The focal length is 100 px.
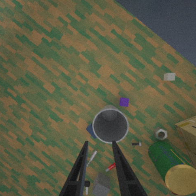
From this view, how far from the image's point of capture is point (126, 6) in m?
1.04

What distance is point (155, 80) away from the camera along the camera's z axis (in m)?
0.31

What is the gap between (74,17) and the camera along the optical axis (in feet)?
1.04

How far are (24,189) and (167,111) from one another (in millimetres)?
586

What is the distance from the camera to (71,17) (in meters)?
0.32

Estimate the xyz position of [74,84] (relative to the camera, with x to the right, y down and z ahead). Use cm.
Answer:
(-7.6, -4.4, 33.9)

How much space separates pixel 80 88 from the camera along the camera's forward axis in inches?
13.32

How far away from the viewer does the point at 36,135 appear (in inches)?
14.61

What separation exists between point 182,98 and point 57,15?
0.46 meters

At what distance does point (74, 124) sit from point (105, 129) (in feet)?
0.41

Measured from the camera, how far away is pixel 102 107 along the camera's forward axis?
33.8 centimetres

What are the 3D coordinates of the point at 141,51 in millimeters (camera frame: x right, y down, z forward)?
(131, -138, 309)

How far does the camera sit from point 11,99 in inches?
14.40

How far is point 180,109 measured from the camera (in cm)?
31.6

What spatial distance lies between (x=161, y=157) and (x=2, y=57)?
573 mm

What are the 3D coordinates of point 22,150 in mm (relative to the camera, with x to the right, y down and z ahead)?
(-276, 190, 383)
